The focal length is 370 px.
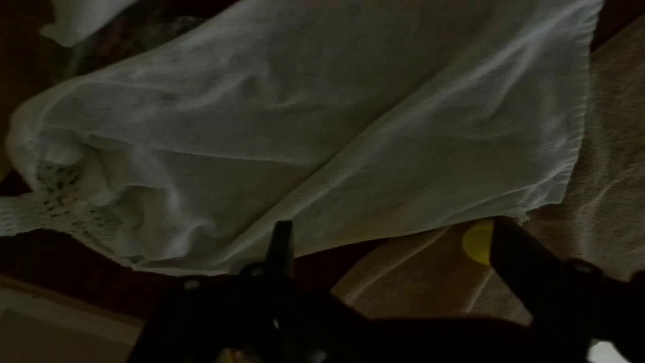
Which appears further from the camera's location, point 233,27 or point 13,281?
point 13,281

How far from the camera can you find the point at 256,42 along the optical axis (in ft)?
1.026

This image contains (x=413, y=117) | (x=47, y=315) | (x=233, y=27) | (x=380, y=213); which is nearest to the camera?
(x=233, y=27)

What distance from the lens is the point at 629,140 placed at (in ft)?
1.398

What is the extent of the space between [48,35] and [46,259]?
0.974ft

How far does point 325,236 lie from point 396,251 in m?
0.097

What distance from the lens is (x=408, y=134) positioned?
1.261 ft

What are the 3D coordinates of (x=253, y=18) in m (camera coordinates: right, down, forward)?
(-0.057, -0.134, 0.300)

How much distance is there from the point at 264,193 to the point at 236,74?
142mm

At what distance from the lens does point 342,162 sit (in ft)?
1.292

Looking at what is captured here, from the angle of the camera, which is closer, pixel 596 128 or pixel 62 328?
pixel 596 128

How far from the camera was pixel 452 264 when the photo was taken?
20.37 inches

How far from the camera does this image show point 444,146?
40.1 centimetres

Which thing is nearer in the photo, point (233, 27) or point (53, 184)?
point (233, 27)

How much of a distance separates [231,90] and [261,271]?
0.253 m

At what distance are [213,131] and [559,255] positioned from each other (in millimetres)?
500

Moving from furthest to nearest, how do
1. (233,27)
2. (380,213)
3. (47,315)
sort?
1. (47,315)
2. (380,213)
3. (233,27)

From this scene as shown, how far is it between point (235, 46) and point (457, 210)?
1.000ft

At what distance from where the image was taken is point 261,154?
382 mm

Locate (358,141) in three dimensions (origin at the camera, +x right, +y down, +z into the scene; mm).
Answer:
(35, -43, 380)

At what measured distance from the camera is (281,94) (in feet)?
1.135

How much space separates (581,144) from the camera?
413mm

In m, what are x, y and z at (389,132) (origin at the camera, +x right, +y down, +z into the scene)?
(0.066, -0.053, 0.377)
